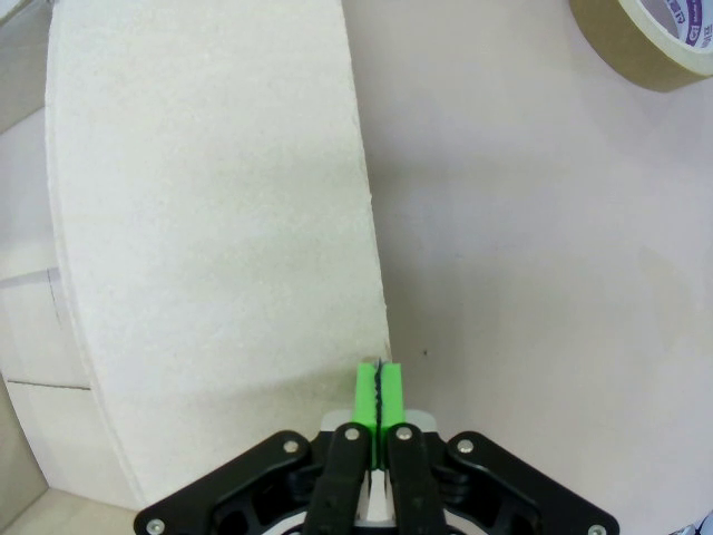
From the camera, how far is point x=670, y=75?
Answer: 154 mm
At what distance from the camera does point x=158, y=281 appear?
Answer: 134 mm
What's the 3D distance point x=44, y=455 to point x=518, y=271?
Answer: 440 mm
From the camera, how far is point x=539, y=349?
Answer: 219 mm
Is it the case that point x=44, y=455 lies farther from the camera than point x=145, y=251? (yes/no)
Answer: Yes
How far into the scene is point x=531, y=332, counting from the camera?
Answer: 217 mm
depth of point x=518, y=271
Answer: 212 mm
